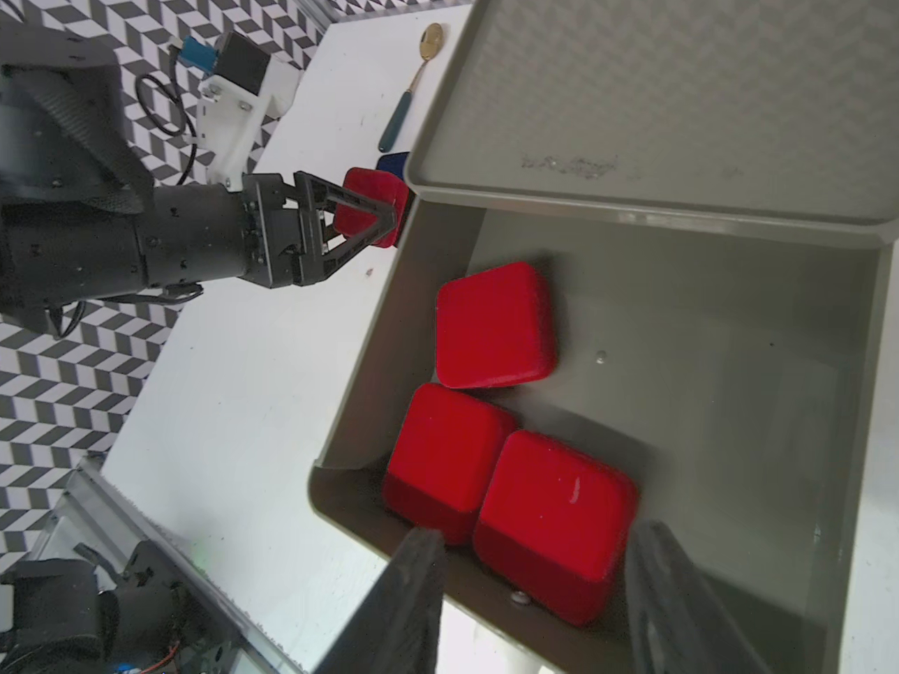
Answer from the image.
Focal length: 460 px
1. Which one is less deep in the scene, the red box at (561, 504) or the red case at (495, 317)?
The red box
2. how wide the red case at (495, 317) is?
5.8cm
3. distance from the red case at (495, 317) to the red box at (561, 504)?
8.0cm
